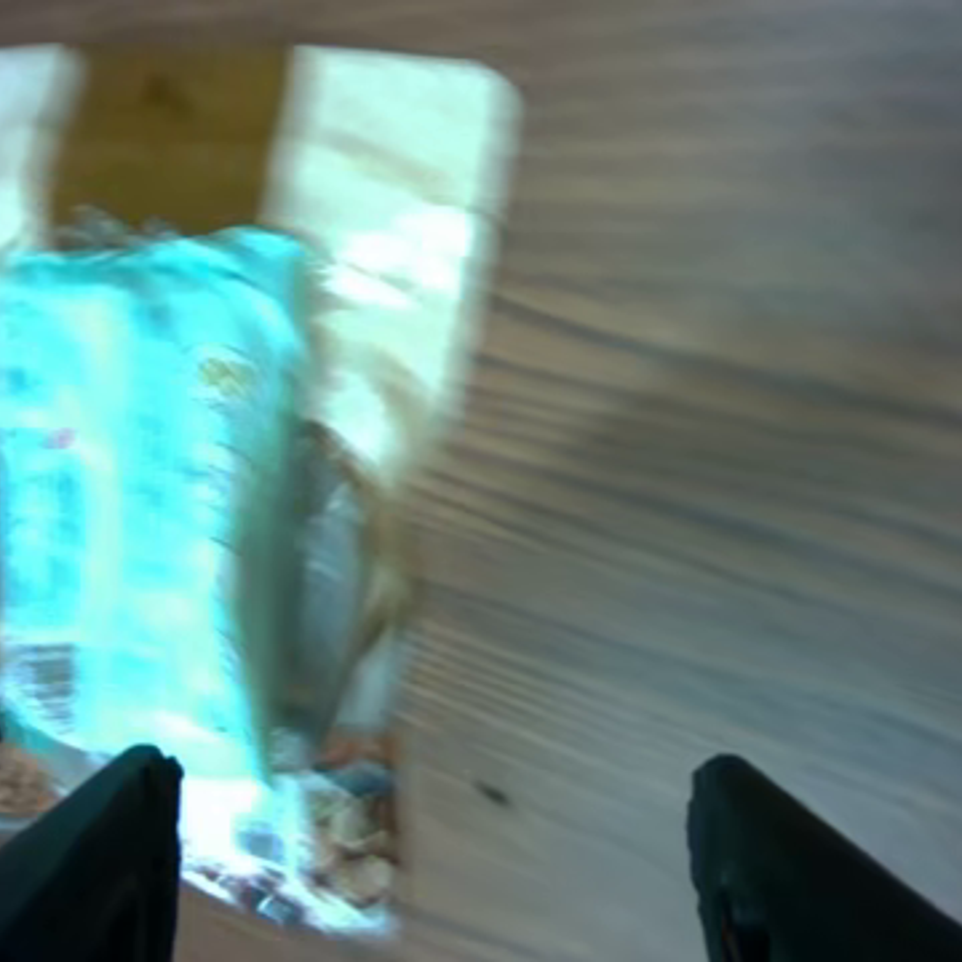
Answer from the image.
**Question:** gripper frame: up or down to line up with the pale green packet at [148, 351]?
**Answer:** Move the gripper up.

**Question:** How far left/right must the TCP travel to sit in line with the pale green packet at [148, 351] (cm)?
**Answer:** I'd say 6.4 cm to the left.

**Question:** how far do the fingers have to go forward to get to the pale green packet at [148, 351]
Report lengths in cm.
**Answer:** 10.1 cm along the approach axis.

